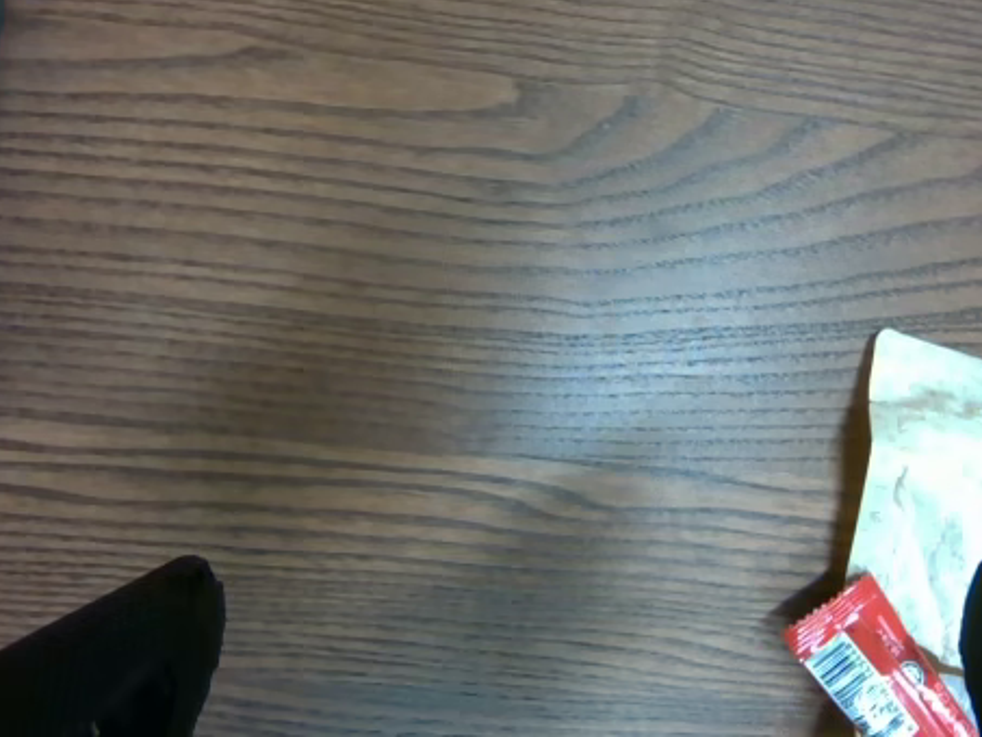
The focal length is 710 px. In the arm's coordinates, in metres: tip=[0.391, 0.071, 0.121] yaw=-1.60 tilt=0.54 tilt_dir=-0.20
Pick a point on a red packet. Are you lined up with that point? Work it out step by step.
Red packet: pixel (853, 647)
Going straight down, the gripper lands at: (537, 487)
Error right in the image: about 0.095 m
Error up in the image: about -0.046 m
Image right, in the arm's axes = (cos(yaw), sin(yaw)) = (cos(-1.60), sin(-1.60)) = (-0.029, -1.000)
Image up, in the arm's axes = (-sin(yaw), cos(yaw)) = (1.000, -0.029)
Move = error right * image right + error up * image up = 0.095 * (-0.029, -1.000) + (-0.046) * (1.000, -0.029) = (-0.049, -0.094) m
Target = tip + move = (0.391, 0.071) + (-0.049, -0.094) = (0.342, -0.023) m
Length of the move = sqrt((-0.049)^2 + (-0.094)^2) = 0.106 m
Lined up (within 0.02 m)? 0.106 >= 0.02, so no
